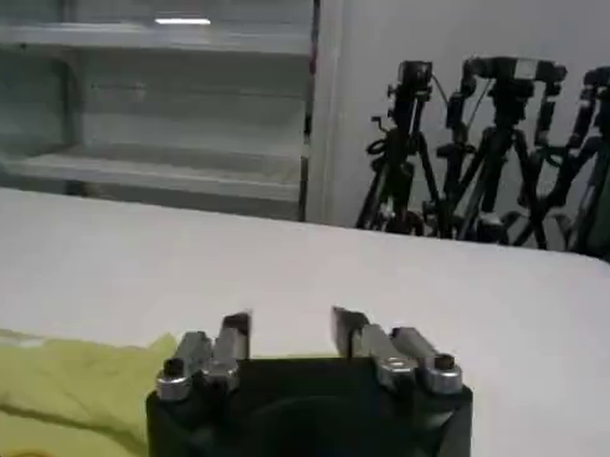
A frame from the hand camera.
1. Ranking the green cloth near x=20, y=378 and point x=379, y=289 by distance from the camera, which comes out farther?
point x=379, y=289
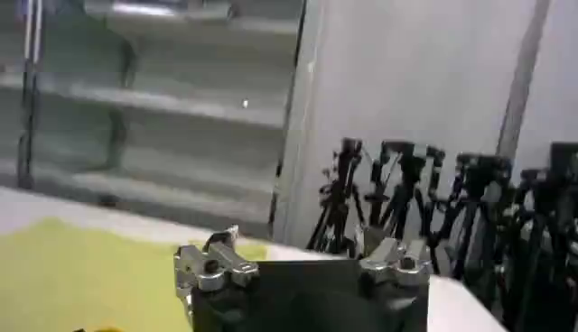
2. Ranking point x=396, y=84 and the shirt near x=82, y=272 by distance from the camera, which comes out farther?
point x=396, y=84
